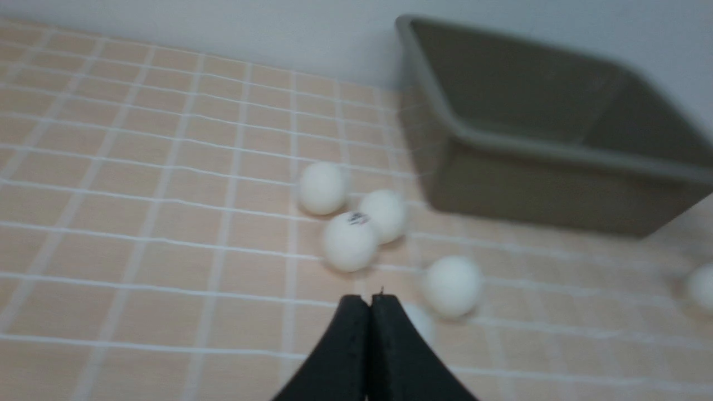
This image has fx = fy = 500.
The estimated depth of the spot at (416, 187) from the camera is 0.447 metres.
The 3D distance between the spot at (356, 174) and the spot at (614, 213) comes to 0.222 metres.
How much farther the spot at (356, 174) is than the spot at (367, 337) from the camera: 0.340 metres.
A straight line from the spot at (274, 263) to the spot at (614, 27) would be 0.461 metres long.
